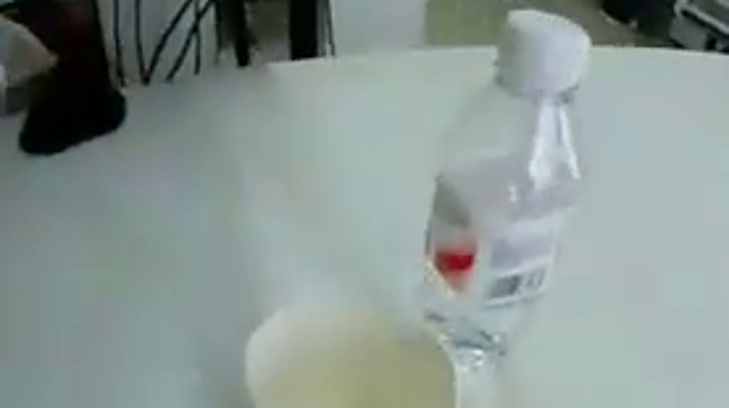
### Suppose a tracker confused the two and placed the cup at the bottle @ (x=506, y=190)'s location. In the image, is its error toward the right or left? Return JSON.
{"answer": "right"}

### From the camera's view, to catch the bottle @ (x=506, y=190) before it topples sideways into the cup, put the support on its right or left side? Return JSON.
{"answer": "left"}

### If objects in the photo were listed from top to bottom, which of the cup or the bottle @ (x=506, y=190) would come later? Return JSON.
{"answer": "the cup"}

